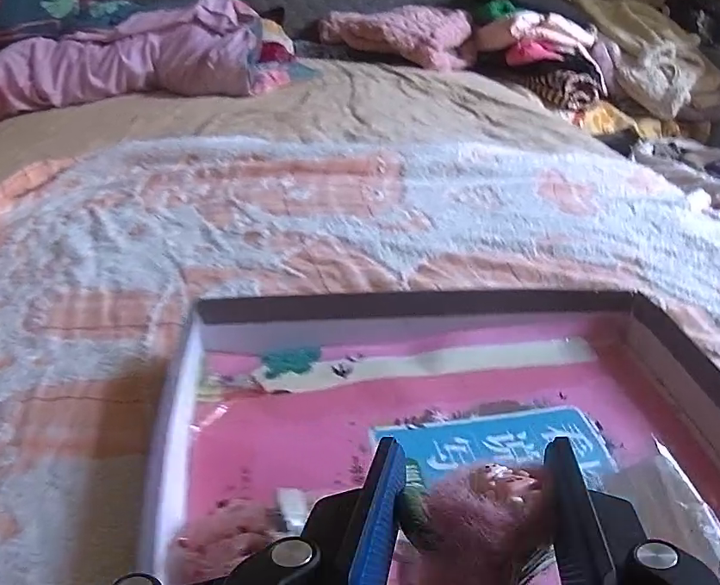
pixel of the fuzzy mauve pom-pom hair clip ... column 487, row 547
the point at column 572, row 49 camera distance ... 1.427 meters
